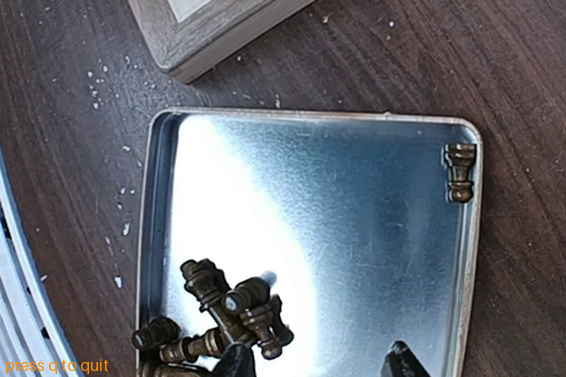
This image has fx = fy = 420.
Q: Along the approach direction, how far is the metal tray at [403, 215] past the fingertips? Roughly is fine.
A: approx. 10 cm
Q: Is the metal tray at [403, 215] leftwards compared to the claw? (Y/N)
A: N
